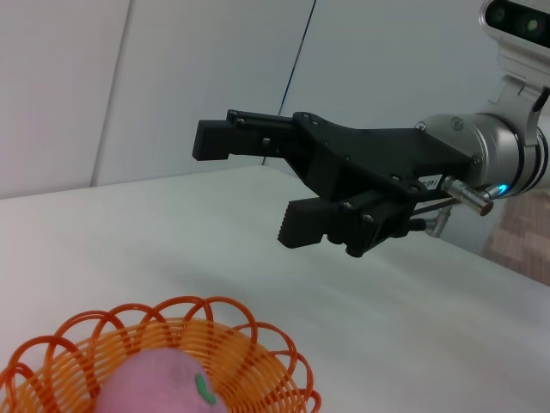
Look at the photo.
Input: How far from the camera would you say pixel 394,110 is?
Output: approx. 83.6cm
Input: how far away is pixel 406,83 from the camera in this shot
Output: approx. 82.3cm
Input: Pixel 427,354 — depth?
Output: approx. 45.5cm
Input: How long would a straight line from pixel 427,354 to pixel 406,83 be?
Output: approx. 49.5cm
